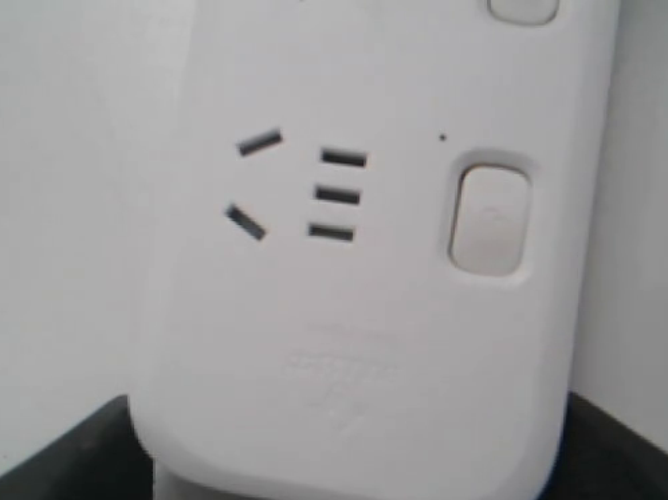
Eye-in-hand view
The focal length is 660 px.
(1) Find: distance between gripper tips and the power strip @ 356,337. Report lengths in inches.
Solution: 1.2
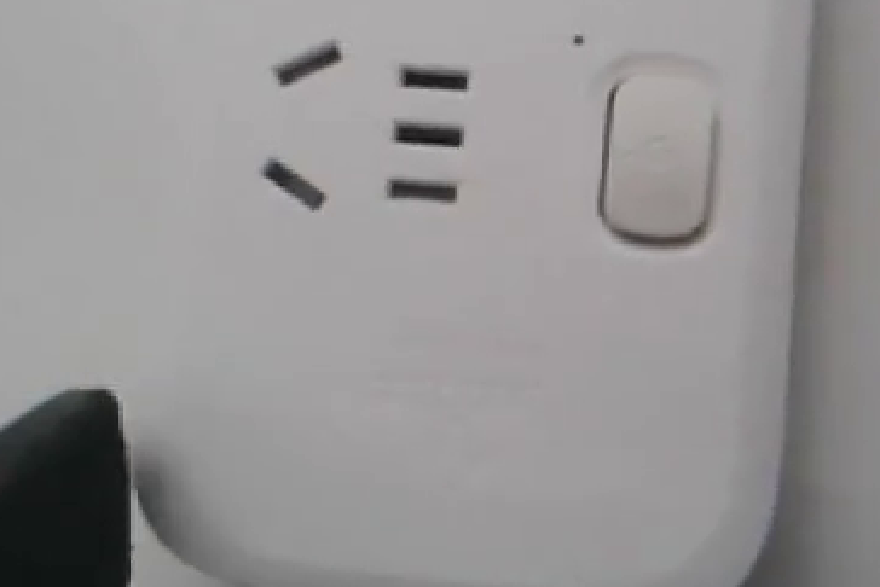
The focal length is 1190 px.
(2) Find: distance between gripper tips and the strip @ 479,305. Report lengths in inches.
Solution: 0.9
